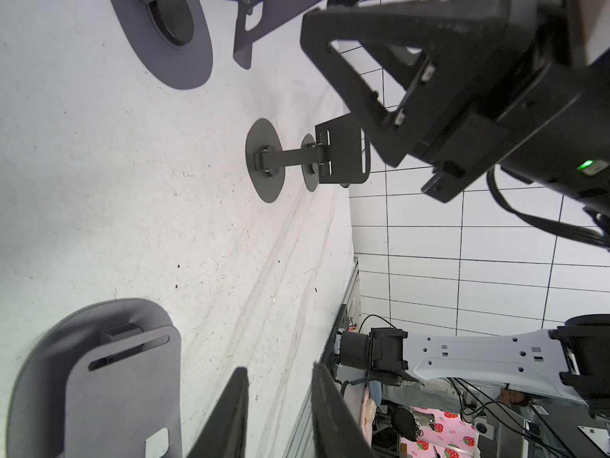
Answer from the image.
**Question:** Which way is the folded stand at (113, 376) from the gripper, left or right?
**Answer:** left

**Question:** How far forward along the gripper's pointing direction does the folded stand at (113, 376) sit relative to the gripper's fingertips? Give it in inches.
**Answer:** about 0.8 inches

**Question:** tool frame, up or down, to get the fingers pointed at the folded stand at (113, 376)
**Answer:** down

